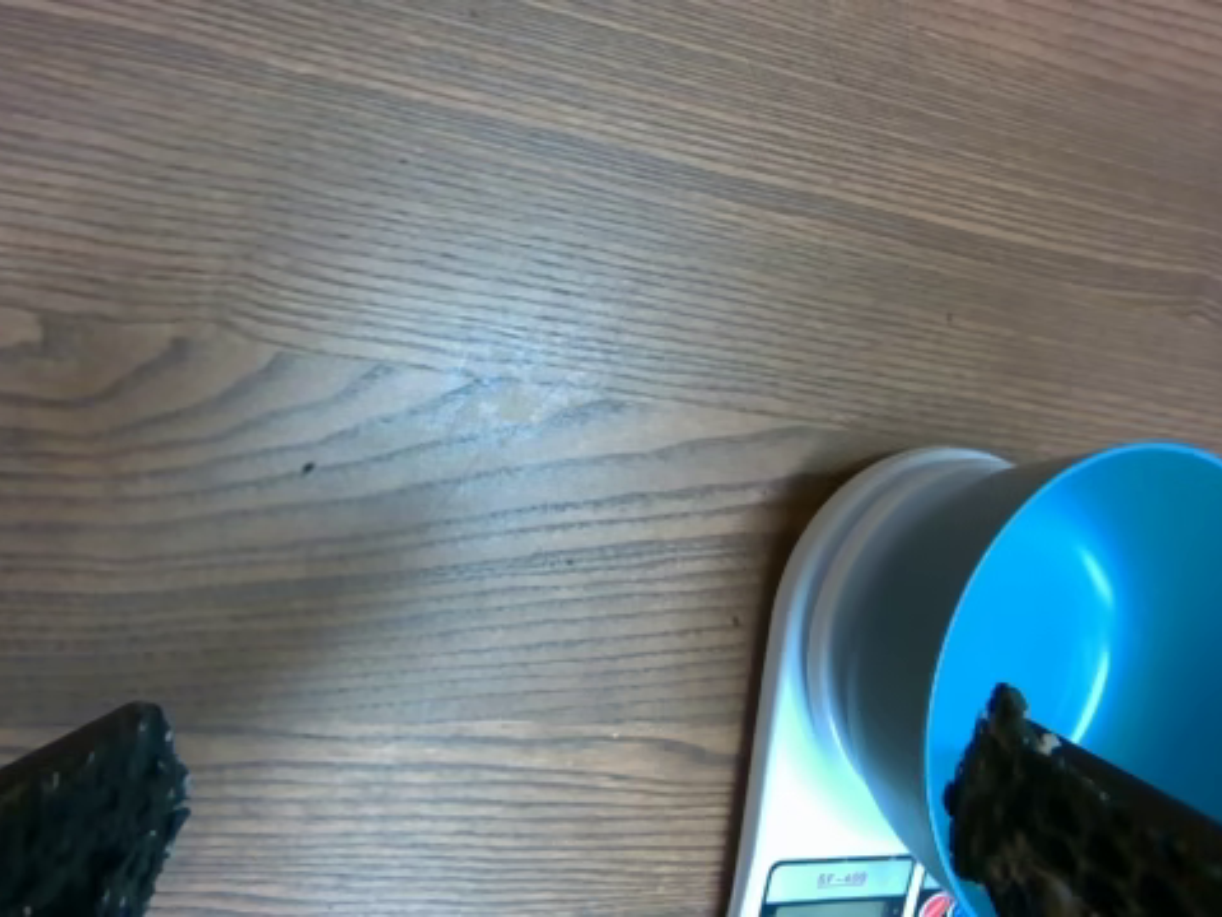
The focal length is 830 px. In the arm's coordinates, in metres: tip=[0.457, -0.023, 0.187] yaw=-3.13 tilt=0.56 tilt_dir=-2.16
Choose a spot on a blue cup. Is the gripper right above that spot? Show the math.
Blue cup: pixel (1095, 582)
Spot straight below the gripper: (388, 559)
Error right in the picture ~ 0.263 m
Error up in the picture ~ -0.012 m
Picture right, in the arm's axes = (cos(yaw), sin(yaw)) = (cos(-3.13), sin(-3.13)) = (-1.000, -0.012)
Picture up, in the arm's axes = (-sin(yaw), cos(yaw)) = (0.012, -1.000)
Move = error right * picture right + error up * picture up = 0.263 * (-1.000, -0.012) + (-0.012) * (0.012, -1.000) = (-0.263, 0.009) m
New position = tip + move = (0.457, -0.023) + (-0.263, 0.009) = (0.194, -0.014) m
Distance to move = sqrt((-0.263)**2 + 0.009**2) = 0.263 m
Lined up (within 0.02 m)? 0.263 >= 0.02, so no
